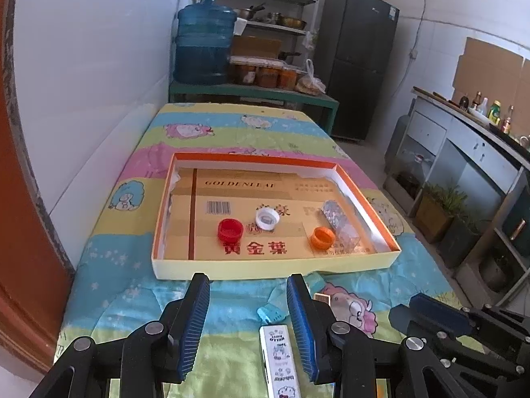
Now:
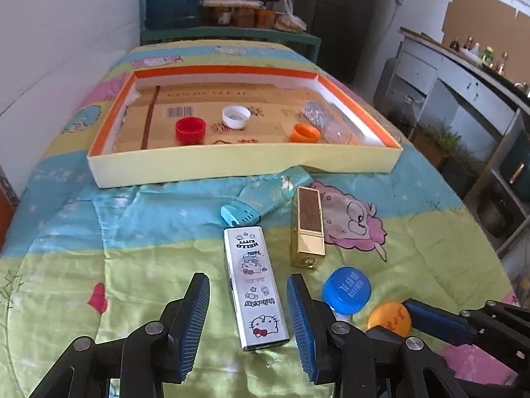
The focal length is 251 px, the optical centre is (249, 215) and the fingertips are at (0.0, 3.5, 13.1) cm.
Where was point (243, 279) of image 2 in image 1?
[274, 363]
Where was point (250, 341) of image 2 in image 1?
out of view
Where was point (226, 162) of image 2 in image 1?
[261, 270]
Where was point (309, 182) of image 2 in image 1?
[323, 286]
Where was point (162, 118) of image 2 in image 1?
[204, 213]
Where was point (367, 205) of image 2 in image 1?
[365, 302]
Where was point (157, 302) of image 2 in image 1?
[212, 375]
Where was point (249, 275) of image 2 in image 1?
[278, 360]
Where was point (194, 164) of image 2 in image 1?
[237, 271]
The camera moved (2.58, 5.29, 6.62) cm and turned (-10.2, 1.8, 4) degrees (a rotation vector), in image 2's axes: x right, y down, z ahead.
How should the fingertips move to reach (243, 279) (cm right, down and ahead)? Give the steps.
In image 1: (274, 363)
Lens distortion: too large to triangulate
Estimated depth: about 14.1 cm
Right of the camera = (x - centre x) * depth / focal length = (243 - 249) * 14.1 / 251 = -0.3 cm
Down from the camera = (y - centre y) * depth / focal length = (279 - 215) * 14.1 / 251 = 3.6 cm
From the fingertips = (right, down, depth) - fingertips = (-0.3, 3.6, 14.1) - (0.0, 3.5, 13.1) = (-0.3, 0.1, 1.0) cm
Between the fingers? maybe
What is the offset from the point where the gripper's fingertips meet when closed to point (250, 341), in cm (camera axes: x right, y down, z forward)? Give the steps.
In image 1: out of view, so can't triangulate
Estimated depth: about 11.8 cm
Right of the camera: about 0.0 cm
Down from the camera: about 6.5 cm
From the fingertips = (right, down, depth) - fingertips = (0.0, 6.5, 11.8) - (0.0, 3.5, 13.1) = (0.0, 3.0, -1.3) cm
Between the fingers? no
